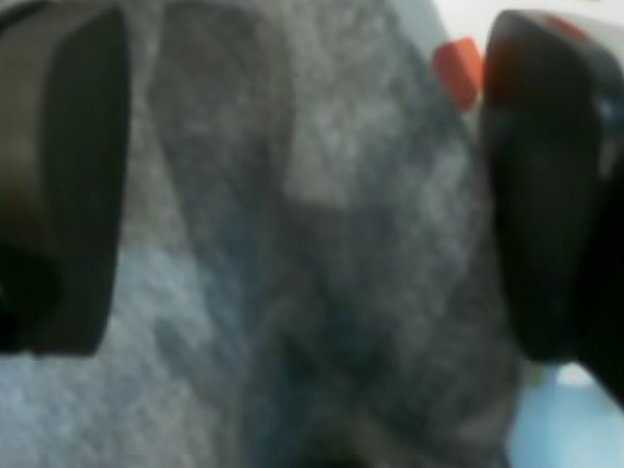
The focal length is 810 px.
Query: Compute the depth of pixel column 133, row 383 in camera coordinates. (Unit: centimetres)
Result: About 15.7 cm
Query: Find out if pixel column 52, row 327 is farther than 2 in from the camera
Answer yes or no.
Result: Yes
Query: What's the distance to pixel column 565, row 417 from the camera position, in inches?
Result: About 5.2 in
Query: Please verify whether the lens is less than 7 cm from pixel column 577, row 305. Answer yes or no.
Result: No
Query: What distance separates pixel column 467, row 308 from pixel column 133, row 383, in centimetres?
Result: About 6.8 cm
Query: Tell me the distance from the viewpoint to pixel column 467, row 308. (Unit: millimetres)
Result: About 125 mm
